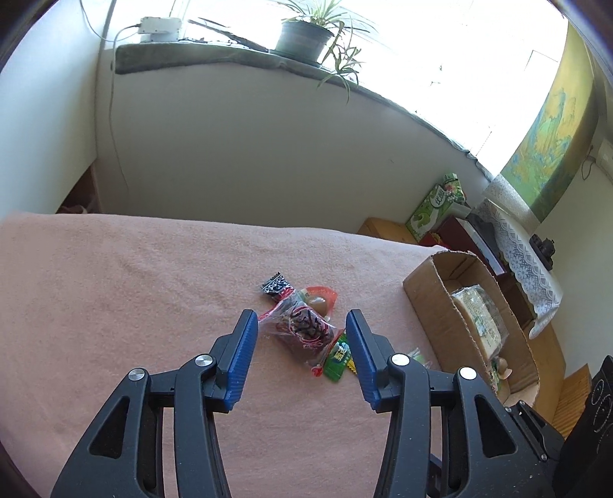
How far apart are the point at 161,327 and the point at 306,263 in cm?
16.6

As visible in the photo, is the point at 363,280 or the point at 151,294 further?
the point at 363,280

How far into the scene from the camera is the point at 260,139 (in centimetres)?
55.1

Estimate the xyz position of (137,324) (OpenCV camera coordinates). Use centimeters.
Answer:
(-13.6, 5.7, 15.4)

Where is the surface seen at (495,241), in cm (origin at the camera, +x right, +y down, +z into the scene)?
(99.5, -7.1, 90.7)

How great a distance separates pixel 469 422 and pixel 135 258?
10.29 inches

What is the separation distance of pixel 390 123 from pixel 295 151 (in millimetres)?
302

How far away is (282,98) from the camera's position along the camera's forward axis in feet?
1.57

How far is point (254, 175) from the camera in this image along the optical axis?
63.0cm

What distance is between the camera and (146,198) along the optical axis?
1.871 feet

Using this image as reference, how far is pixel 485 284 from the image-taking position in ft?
0.99

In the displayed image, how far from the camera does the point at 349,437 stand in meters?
0.15

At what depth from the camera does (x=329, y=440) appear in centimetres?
14.5

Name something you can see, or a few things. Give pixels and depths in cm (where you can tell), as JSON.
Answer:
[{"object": "orange wrapper", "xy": [320, 301], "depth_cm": 22.1}, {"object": "green sachet", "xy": [337, 358], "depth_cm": 19.6}, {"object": "plant", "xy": [306, 34]}, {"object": "cardboard box", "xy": [425, 290], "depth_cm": 25.2}]

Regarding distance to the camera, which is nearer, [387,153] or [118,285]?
[118,285]

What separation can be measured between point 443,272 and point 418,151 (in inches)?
22.09

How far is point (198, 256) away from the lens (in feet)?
0.72

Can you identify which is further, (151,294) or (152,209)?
(152,209)
